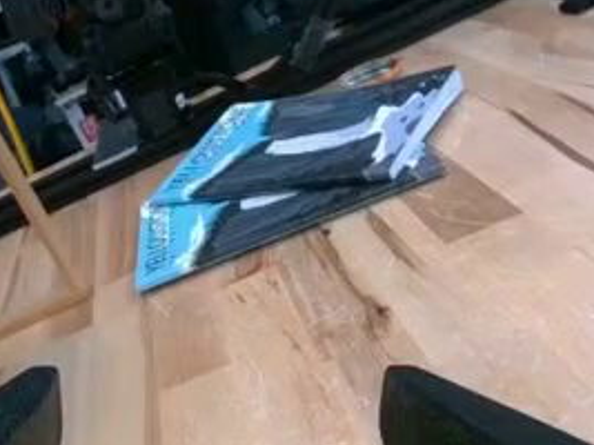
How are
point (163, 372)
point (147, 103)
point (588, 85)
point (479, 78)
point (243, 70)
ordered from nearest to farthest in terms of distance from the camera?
point (163, 372)
point (588, 85)
point (479, 78)
point (147, 103)
point (243, 70)

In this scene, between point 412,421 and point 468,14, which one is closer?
point 412,421

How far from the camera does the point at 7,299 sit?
591mm

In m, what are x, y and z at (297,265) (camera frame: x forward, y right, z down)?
(0.469, -0.002, 0.028)

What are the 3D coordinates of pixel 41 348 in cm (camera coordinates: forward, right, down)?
(49.6, -18.5, 9.1)

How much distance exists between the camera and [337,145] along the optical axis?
0.579 m

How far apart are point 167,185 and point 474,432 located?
1.856 feet

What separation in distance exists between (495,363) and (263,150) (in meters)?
0.333

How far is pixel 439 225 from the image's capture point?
454 mm

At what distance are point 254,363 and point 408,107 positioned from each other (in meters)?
0.268

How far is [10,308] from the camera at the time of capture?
0.575 metres

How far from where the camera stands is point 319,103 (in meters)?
0.667

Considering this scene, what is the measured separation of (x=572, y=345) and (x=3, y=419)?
0.971 feet

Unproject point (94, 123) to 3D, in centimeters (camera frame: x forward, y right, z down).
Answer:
(82.3, -23.5, -11.6)

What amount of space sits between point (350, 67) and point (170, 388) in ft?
1.532

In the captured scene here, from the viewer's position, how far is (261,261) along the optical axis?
492mm

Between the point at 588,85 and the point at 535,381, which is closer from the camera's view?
the point at 535,381

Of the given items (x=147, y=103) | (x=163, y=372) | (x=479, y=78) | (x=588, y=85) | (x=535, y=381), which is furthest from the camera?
(x=147, y=103)

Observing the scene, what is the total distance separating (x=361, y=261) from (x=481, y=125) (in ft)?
0.546

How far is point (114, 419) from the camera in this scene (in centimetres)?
39.4

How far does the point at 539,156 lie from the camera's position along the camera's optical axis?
0.482m

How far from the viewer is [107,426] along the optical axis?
0.389 m

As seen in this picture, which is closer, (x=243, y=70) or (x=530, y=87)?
(x=530, y=87)
